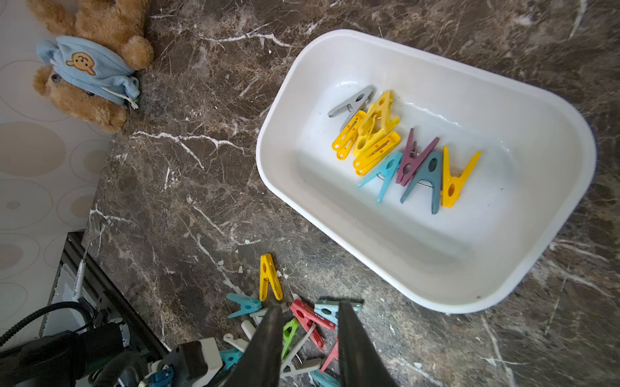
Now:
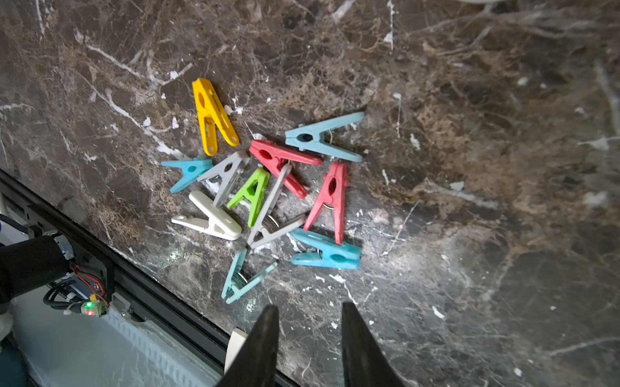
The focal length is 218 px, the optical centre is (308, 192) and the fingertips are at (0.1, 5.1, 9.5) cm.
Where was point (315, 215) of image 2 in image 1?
[329, 362]
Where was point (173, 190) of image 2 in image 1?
[230, 316]
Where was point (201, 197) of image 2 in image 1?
[248, 325]
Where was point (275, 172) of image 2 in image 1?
[305, 327]
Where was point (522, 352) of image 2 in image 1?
out of view
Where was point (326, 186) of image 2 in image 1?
[337, 346]
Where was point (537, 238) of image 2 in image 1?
out of view
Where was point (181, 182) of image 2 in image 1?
[238, 313]
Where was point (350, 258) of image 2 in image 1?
out of view
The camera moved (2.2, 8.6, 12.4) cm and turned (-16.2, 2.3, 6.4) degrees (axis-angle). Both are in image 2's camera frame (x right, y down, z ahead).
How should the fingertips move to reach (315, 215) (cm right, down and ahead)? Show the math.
In image 1: (329, 362)
Lens distortion: small, but non-square pixels can throw off triangulation
Depth by eye ≈ 16.1 cm
Right of the camera = (x - centre x) · depth / focal length = (315 - 308) · 16.1 / 218 = 0.5 cm
Down from the camera = (y - centre y) · depth / focal length = (215 - 192) · 16.1 / 218 = 1.7 cm
Offset = (right, down, depth) - fingertips = (0.5, 1.7, 16.1) - (0.1, 5.1, 9.5) = (0.4, -3.4, 6.6) cm
Between the fingers? no
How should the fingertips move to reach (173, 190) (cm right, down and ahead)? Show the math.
In image 1: (230, 316)
Lens distortion: small
Corrected for the turn = (230, 316) rotated by (16.2, -2.3, -6.4) degrees = (239, 252)
Disparity in x = 239 - 173 = 66 px
Pixels from centre = 239 - 308 = -69 px
Depth = (focal length · move right - pixels from centre · move ahead) / disparity = (218 · 2.2 - (-69) · 12.4) / 66 = (479.6 - (-855.6)) / 66 = 1335.2 / 66 = 20.2 cm
Right of the camera = (x - centre x) · depth / focal length = (173 - 308) · 20.2 / 218 = -12.5 cm
Down from the camera = (y - centre y) · depth / focal length = (190 - 192) · 20.2 / 218 = -0.2 cm
Offset = (right, down, depth) - fingertips = (-12.5, -0.2, 20.2) - (0.1, 5.1, 9.5) = (-12.6, -5.3, 10.7) cm
Between the fingers? no
